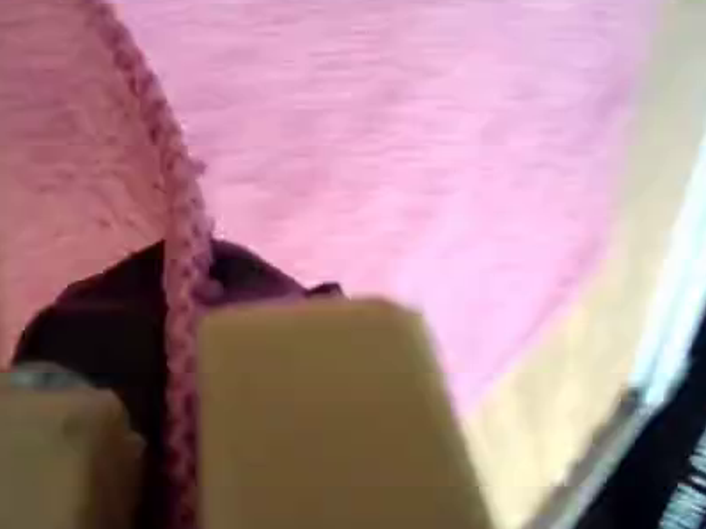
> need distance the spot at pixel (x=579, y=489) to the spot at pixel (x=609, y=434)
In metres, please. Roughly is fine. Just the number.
0.05
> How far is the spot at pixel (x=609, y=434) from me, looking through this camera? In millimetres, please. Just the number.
722
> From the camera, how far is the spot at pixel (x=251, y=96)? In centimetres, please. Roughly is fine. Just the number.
17
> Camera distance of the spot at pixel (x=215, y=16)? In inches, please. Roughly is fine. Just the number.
6
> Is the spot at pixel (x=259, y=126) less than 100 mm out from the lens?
Nope.
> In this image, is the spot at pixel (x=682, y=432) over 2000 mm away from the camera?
Nope.
